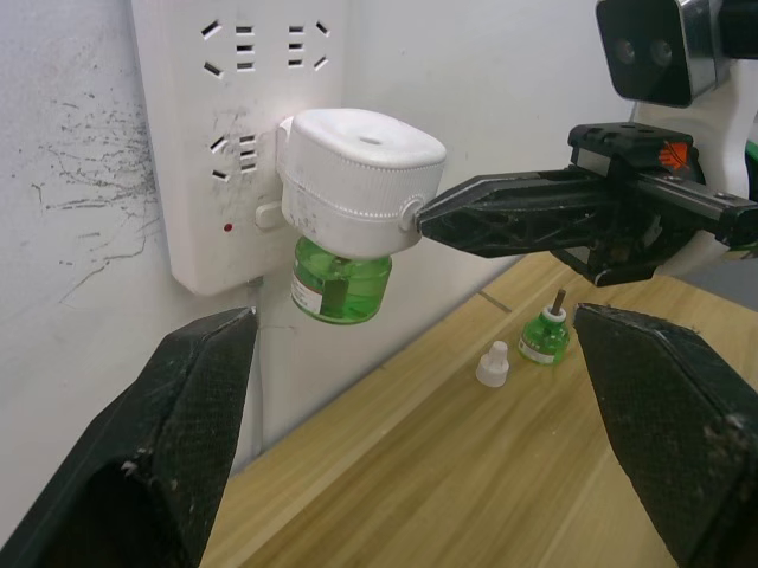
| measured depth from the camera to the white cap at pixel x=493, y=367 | 41.4 cm. |
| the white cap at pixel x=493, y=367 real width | 2.5 cm. |
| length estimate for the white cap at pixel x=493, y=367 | 4.0 cm. |
